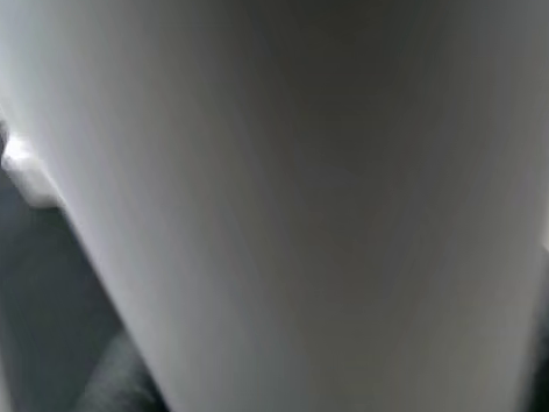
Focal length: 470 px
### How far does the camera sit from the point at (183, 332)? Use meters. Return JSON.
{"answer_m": 0.058}

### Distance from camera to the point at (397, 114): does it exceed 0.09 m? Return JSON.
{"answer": false}

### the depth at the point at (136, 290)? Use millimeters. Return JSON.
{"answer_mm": 58}

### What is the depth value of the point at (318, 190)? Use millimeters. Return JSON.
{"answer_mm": 44}

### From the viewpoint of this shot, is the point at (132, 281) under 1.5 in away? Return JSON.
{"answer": false}

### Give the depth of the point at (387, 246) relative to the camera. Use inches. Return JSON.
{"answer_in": 1.8}

